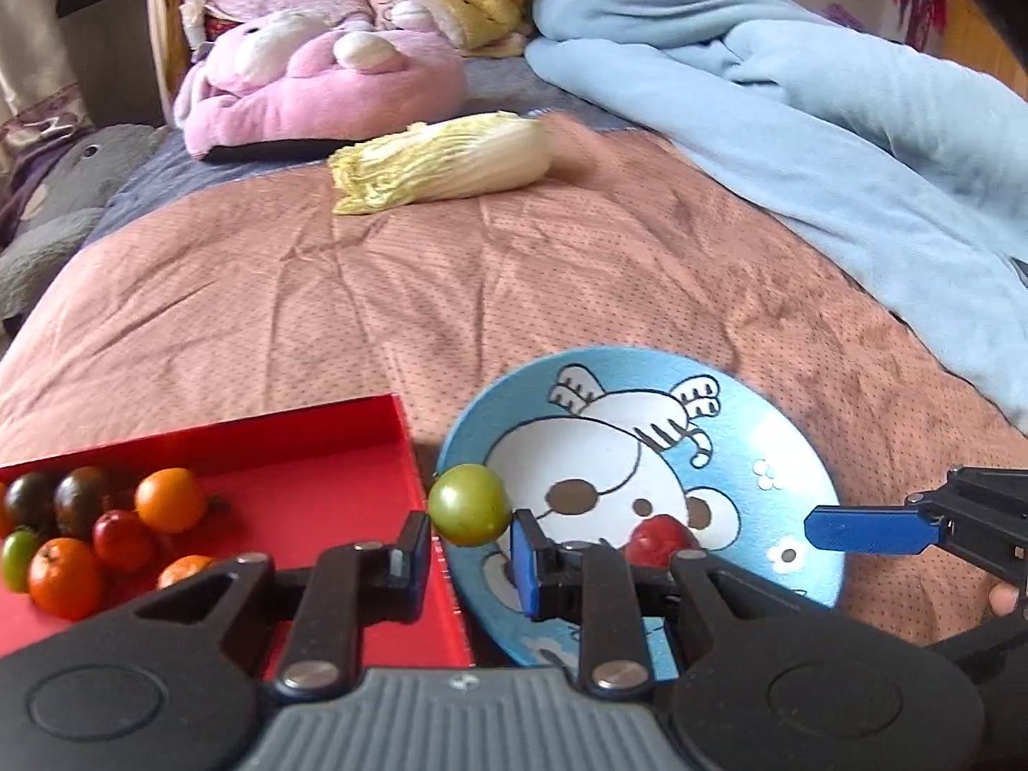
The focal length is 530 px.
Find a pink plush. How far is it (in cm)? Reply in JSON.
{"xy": [389, 89], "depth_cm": 49.4}
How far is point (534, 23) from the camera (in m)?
1.053
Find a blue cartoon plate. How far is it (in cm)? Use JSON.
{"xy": [594, 439], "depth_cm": 28.4}
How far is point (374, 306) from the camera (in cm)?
35.9
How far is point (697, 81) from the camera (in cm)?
48.2
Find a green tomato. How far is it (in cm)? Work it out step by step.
Position in the image: (468, 503)
Opposite edges: (454, 467), (482, 545)
Size in pixels = sqrt((482 - 454)^2 + (545 - 467)^2) = 83 px
Physical size ≈ 2.5 cm
Depth = focal length * physical size / size in pixels = 530 * 2.5 / 83 = 16.0 cm
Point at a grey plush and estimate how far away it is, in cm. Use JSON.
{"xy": [40, 256], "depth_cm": 62.9}
